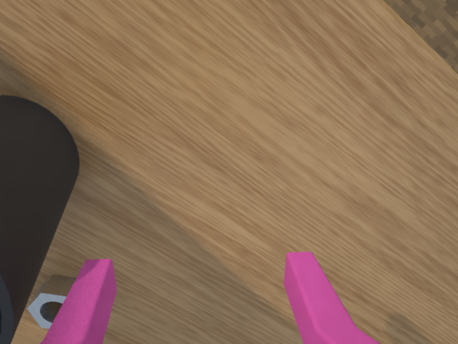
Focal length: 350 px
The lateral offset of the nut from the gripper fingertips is 78mm to the left.
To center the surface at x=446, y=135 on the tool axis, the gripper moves 112mm to the right and 23mm up.
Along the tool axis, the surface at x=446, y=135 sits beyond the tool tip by 58mm.
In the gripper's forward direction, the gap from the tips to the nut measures 54mm.
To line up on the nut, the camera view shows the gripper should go down.
